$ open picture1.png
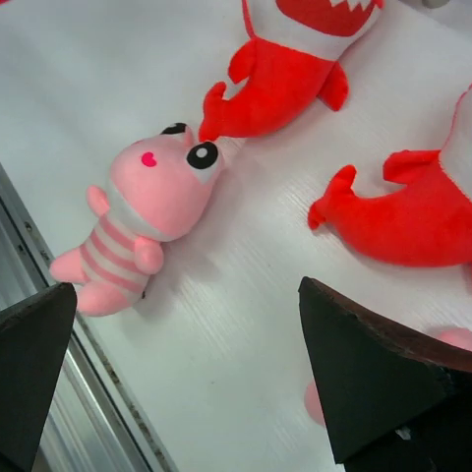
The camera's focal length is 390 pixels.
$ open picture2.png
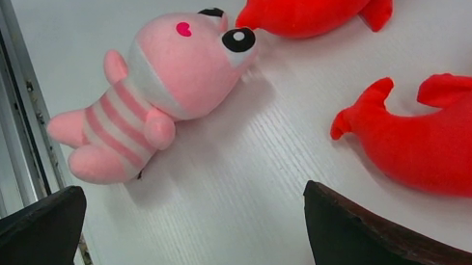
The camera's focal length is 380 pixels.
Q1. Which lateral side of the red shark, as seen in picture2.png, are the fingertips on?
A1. left

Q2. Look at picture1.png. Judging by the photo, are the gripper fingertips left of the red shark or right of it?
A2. left

